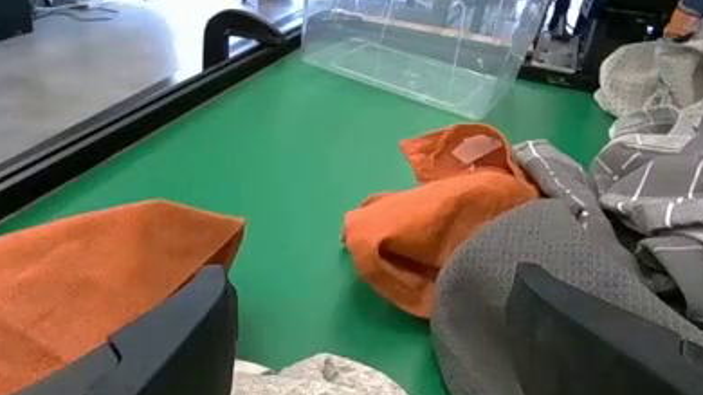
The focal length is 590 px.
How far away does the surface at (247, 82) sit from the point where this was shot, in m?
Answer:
Estimated at 0.618 meters.
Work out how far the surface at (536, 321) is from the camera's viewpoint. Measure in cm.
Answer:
9.4 centimeters, roughly.
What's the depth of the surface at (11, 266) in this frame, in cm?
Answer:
It's 18.9 centimeters away.
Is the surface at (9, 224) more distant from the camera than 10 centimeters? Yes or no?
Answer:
yes
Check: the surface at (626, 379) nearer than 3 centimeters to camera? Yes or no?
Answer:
no
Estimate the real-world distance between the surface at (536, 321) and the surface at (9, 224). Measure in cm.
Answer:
I get 35.8 centimeters.
